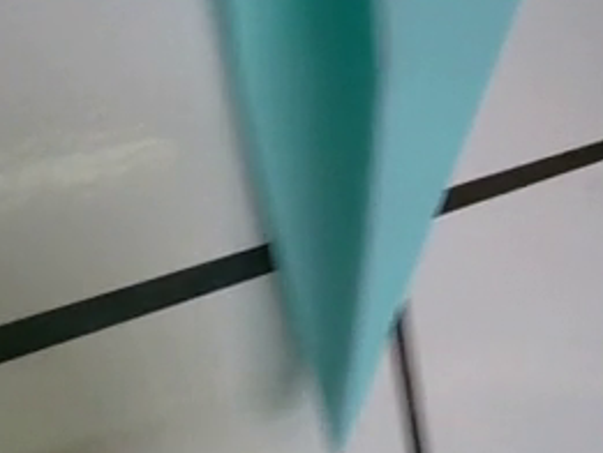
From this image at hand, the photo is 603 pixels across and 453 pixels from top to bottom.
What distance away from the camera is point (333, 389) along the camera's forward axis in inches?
5.15

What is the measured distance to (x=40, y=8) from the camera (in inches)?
4.05

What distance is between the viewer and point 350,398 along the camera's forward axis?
0.132m

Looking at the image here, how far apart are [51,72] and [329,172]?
0.043m

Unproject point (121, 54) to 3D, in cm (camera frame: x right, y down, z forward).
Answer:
(-2.1, -2.0, 11.0)

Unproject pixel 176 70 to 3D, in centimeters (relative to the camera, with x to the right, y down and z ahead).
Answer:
(-1.5, -1.9, 11.5)

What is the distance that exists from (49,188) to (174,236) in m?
0.017

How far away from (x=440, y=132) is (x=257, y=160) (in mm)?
38

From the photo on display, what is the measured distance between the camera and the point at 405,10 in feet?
0.466

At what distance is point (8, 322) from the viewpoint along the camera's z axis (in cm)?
10.1

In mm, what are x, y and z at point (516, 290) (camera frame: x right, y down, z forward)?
(38, 11, 161)

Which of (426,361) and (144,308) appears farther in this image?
(426,361)

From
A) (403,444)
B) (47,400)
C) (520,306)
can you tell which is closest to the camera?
(47,400)

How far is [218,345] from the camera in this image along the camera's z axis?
11.9cm

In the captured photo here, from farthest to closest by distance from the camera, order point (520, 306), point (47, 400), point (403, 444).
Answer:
point (520, 306) > point (403, 444) > point (47, 400)

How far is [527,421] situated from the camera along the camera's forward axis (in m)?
0.164

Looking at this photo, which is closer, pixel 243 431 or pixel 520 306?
pixel 243 431

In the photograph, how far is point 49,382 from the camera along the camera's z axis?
4.11 inches

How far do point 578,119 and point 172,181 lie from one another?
0.308 ft

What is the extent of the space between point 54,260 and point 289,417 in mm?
41

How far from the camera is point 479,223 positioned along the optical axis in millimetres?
154
